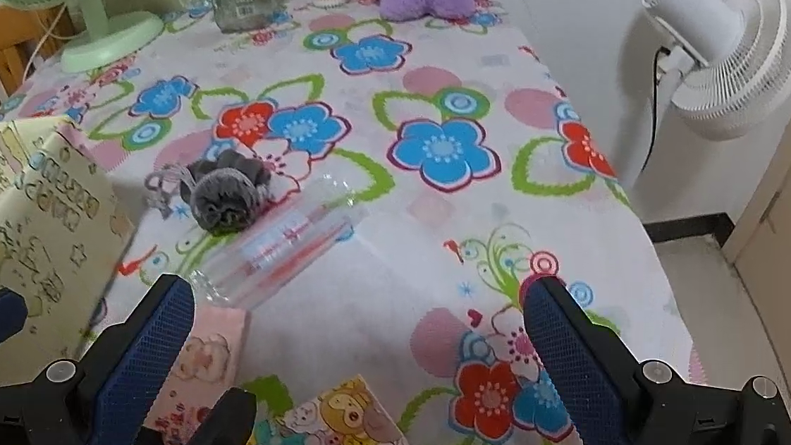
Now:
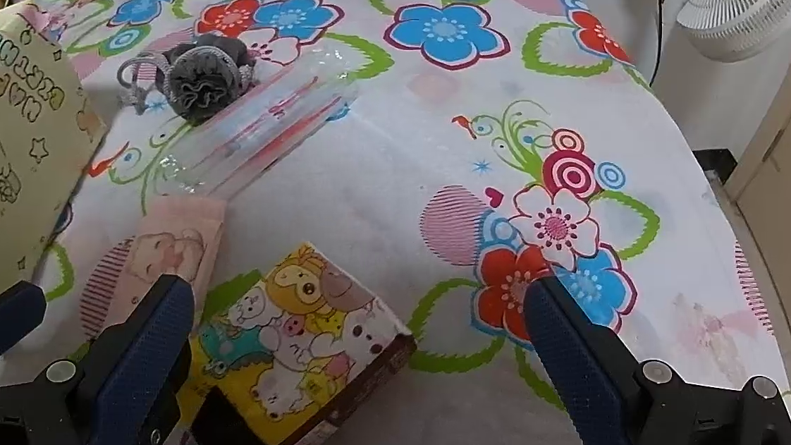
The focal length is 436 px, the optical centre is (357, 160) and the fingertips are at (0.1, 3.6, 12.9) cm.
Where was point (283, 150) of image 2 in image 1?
[297, 269]
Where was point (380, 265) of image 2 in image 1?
[376, 374]
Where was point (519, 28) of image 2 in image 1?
[511, 145]
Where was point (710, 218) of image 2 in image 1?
[668, 329]
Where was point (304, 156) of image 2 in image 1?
[315, 275]
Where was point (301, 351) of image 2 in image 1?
out of view
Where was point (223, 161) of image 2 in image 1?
[245, 279]
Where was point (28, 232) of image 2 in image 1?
[69, 326]
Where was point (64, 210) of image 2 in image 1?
[99, 304]
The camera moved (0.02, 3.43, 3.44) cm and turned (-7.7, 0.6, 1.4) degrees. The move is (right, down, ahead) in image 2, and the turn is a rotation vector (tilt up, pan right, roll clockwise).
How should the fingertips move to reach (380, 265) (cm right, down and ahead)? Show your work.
Same point in image 1: (376, 374)
Lens distortion: too large to triangulate
Depth ≈ 16.5 cm
Right of the camera = (x − centre x) × depth ÷ focal length = (380 − 357) × 16.5 ÷ 436 = 0.9 cm
Down from the camera = (y − centre y) × depth ÷ focal length = (265 − 160) × 16.5 ÷ 436 = 4.0 cm
Offset = (right, down, depth) − fingertips = (0.9, 4.0, 16.5) − (0.1, 3.6, 12.9) = (0.8, 0.4, 3.6) cm
Between the fingers? no
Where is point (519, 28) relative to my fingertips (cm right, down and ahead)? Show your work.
Same point in image 1: (511, 145)
Lens distortion: too large to triangulate
Depth ≈ 27.3 cm
Right of the camera ≈ 11.1 cm
Down from the camera ≈ -9.0 cm
Offset = (right, down, depth) − fingertips = (11.1, -9.0, 27.3) − (0.1, 3.6, 12.9) = (11.0, -12.6, 14.4) cm
Between the fingers? no
